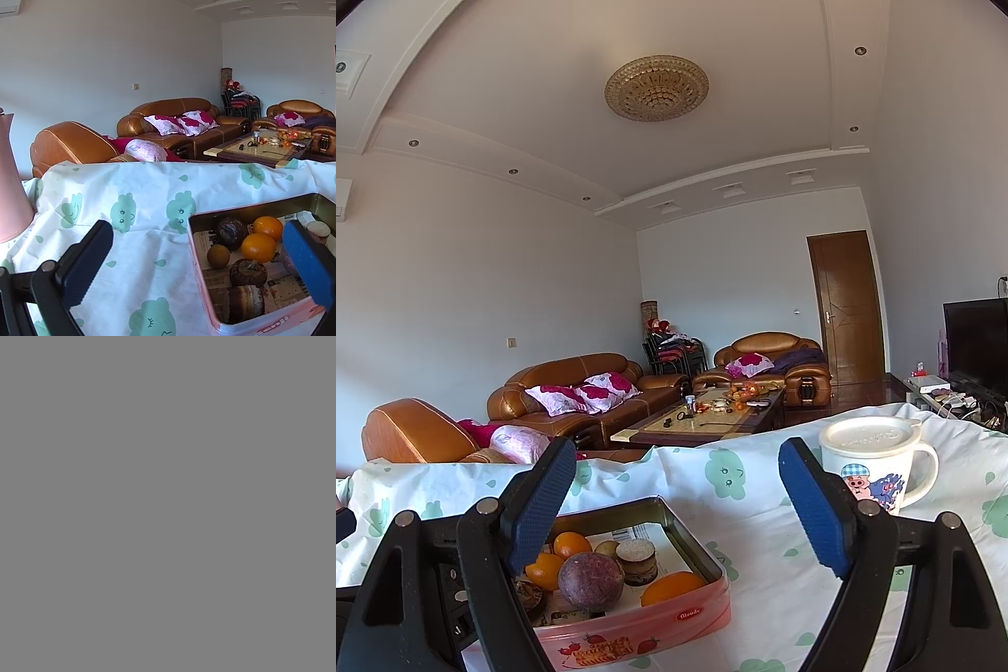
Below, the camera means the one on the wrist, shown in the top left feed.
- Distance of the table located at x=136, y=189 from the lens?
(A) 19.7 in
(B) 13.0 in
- B
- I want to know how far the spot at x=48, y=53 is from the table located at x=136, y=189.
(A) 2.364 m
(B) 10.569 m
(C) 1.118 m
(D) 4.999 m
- A
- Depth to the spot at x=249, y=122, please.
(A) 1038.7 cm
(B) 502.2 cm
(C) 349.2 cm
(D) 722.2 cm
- C
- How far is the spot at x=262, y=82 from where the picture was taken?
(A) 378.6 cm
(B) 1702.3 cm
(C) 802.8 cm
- A
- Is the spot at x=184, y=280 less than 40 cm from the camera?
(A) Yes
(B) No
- A
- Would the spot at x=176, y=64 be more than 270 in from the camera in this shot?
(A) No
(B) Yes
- A
